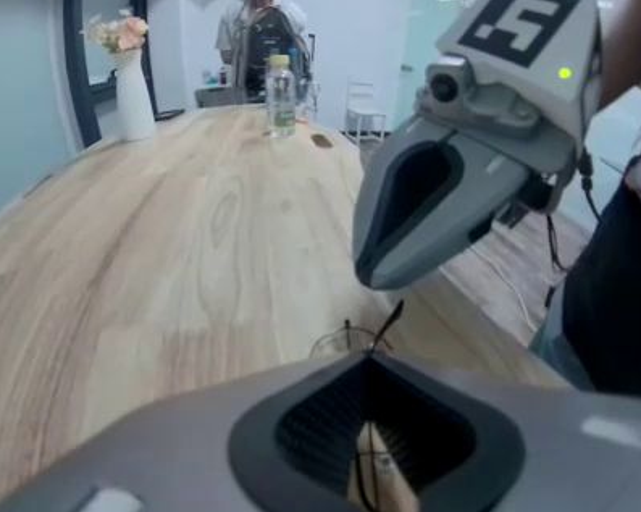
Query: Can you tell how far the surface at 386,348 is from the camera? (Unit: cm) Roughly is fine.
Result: Approx. 15 centimeters.
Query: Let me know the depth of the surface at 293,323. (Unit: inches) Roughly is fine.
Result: Approx. 6 inches.
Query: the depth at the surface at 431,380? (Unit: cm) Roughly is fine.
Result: Approx. 7 centimeters.
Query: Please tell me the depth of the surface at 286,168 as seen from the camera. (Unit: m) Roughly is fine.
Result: Approx. 0.38 meters.
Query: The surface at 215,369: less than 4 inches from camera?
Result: No.
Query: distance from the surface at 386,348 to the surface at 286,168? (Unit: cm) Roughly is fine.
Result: Approx. 32 centimeters.
